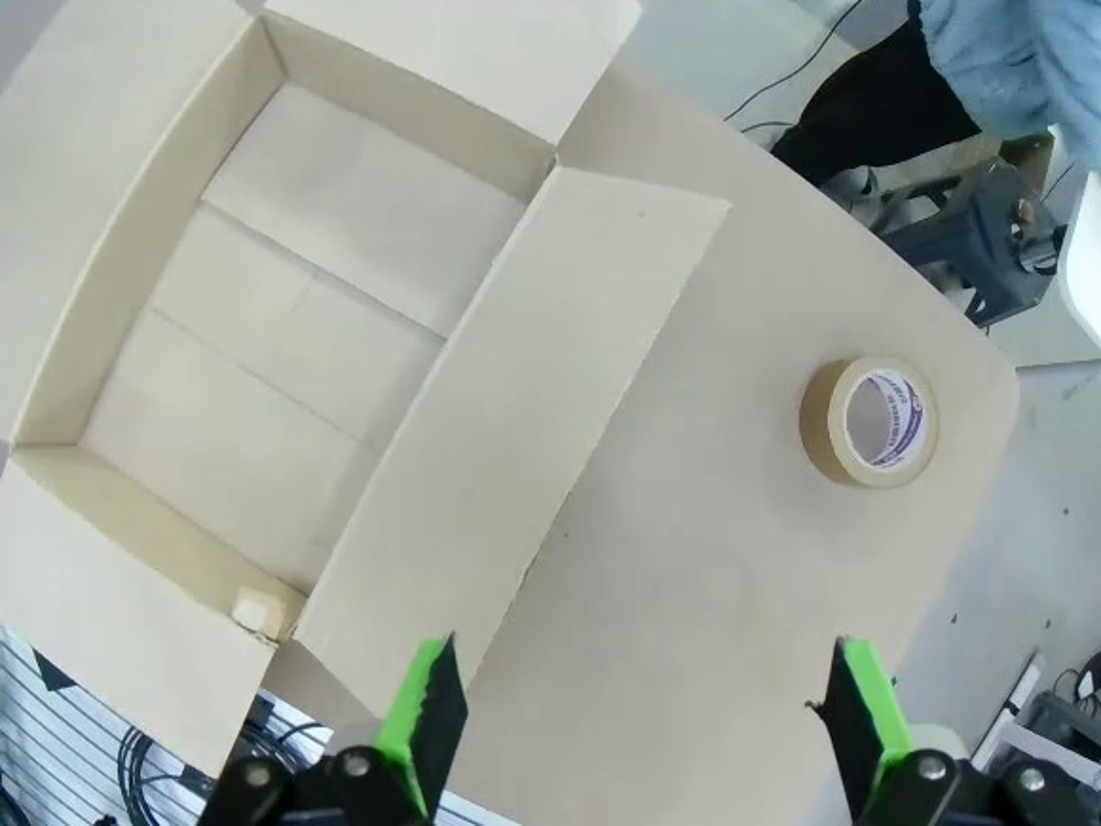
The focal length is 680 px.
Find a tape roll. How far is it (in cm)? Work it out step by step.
Location: (870, 426)
Edges: (869, 357), (869, 487)
Size in pixels = 487 - 357 = 130 px
True size ≈ 10.3 cm
Depth = focal length * true size / size in pixels = 680 * 10.3 / 130 = 53.9 cm
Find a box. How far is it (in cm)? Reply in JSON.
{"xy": [327, 342], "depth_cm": 47.1}
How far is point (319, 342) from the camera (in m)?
0.470
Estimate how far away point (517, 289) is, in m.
0.388
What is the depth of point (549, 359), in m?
0.359
